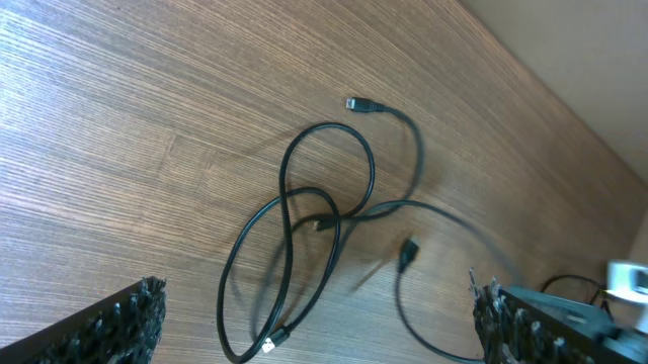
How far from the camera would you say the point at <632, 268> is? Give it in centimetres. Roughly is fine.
32 cm.
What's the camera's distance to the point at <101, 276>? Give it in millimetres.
I'd estimate 281 mm.
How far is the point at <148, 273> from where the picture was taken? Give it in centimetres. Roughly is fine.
That's 30 cm.
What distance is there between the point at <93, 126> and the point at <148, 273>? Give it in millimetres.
~135 mm
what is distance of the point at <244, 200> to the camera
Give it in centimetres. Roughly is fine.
Somewhere near 33 cm.
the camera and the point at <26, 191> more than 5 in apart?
Yes.
